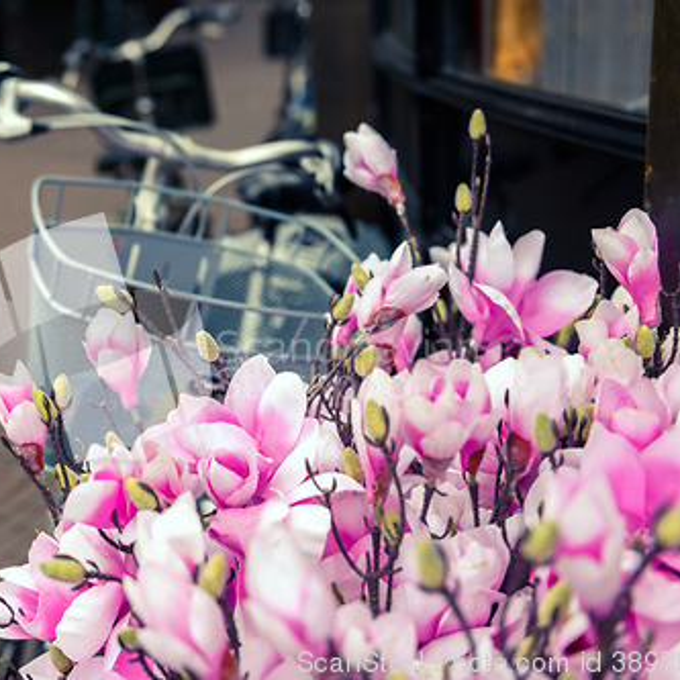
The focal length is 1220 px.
The depth of the wire bicycle basket is 122.7 cm.
Between the spot at pixel 280,480 and the bicycle handlebar near 82,115, the one lying at greater depth is the bicycle handlebar near 82,115.
From the lens, the spot at pixel 525,295 is about 88.4 cm away.
Comparing how far the spot at pixel 640,468 and the spot at pixel 672,211 are from the camera, the nearer is the spot at pixel 640,468.
From where the picture was taken, the pink magnolia flower near 513,288 is about 88.1 cm away.
The direct distance between the pink magnolia flower near 513,288 and the bicycle handlebar near 82,115 works out to 58.9 cm.
